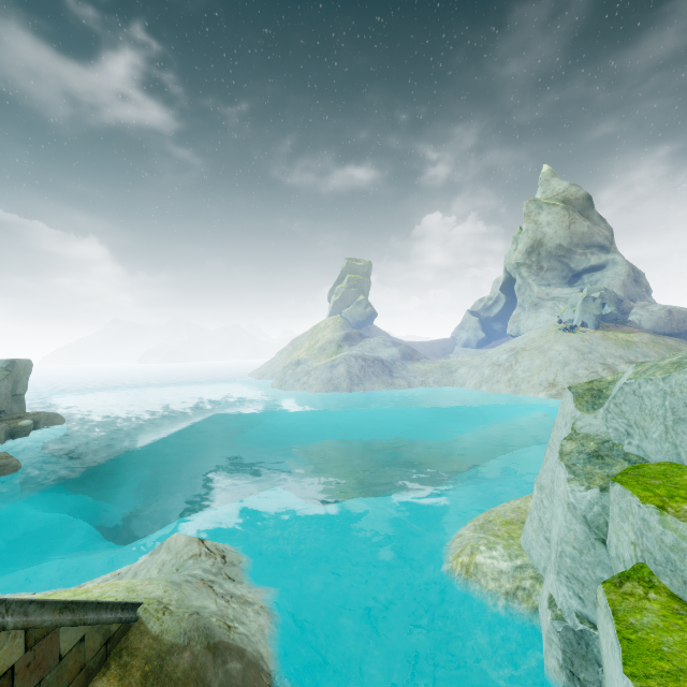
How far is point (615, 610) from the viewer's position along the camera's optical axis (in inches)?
138

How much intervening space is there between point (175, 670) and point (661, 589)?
583 centimetres

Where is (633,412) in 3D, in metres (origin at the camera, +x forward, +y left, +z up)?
(5.58, -4.72, -1.13)

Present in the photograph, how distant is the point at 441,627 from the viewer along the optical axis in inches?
271

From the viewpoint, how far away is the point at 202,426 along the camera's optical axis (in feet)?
154

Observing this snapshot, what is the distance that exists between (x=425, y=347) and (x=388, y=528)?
64.8 m

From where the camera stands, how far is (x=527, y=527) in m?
7.80

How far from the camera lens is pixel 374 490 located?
26.4 metres

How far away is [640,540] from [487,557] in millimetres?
4461

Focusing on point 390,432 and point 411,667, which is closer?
point 411,667

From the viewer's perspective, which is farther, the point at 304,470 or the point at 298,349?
the point at 298,349

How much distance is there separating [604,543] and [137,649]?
21.1 ft

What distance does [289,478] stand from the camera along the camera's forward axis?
3042cm

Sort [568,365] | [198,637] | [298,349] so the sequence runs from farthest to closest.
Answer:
1. [298,349]
2. [568,365]
3. [198,637]

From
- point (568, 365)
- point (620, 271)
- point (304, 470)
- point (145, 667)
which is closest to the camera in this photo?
point (145, 667)

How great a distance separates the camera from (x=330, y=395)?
41250 millimetres

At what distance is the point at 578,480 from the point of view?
17.6 feet

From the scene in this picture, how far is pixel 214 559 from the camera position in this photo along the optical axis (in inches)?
309

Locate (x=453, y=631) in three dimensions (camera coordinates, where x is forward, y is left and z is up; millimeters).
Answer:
(6715, -2151, -5634)

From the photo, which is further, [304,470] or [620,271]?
[620,271]

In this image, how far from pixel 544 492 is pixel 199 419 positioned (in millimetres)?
55956

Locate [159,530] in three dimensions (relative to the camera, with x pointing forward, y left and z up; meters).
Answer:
(10.98, 5.88, -5.99)

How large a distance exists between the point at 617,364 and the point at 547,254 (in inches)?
915
